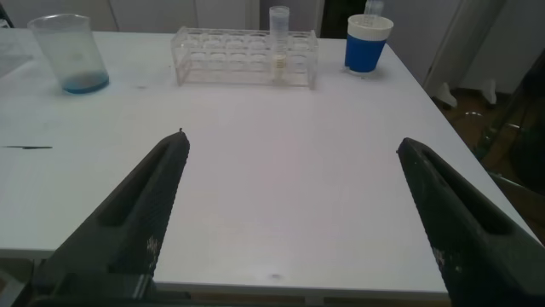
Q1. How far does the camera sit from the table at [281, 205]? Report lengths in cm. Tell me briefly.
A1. 29.5 cm.

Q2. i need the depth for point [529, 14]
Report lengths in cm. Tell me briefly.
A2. About 149.4 cm from the camera.

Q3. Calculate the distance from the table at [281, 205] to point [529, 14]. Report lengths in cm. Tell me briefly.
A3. 201.7 cm

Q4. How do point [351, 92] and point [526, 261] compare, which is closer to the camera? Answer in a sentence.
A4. It looks like point [526, 261] is nearer.

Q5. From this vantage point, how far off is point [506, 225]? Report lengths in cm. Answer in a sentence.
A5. I'd estimate 7.5 cm.

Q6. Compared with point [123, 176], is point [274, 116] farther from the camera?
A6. yes

